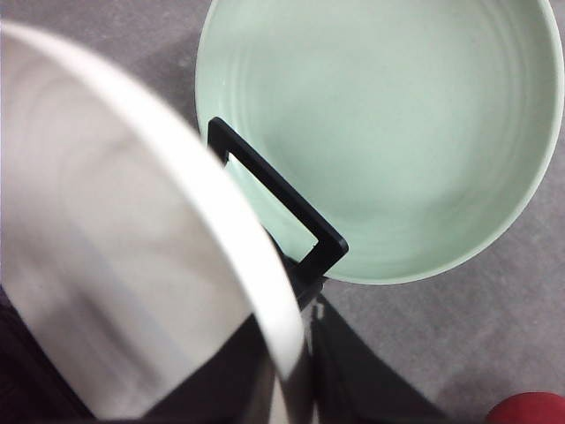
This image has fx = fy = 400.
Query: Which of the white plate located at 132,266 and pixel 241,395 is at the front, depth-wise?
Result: Pixel 241,395.
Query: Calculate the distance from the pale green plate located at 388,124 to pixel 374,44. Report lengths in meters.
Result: 0.045 m.
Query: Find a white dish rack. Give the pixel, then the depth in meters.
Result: No white dish rack in view.
